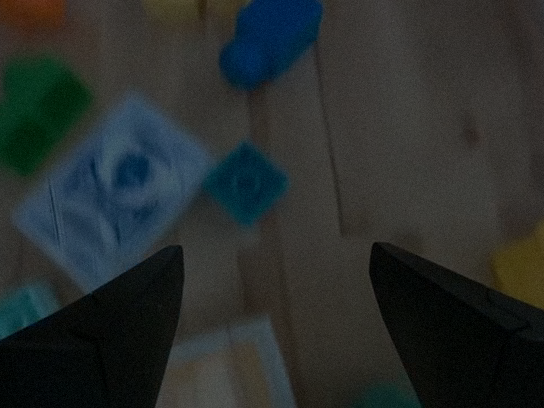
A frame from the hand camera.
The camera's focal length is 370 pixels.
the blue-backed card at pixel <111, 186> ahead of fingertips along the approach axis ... 8.4 centimetres
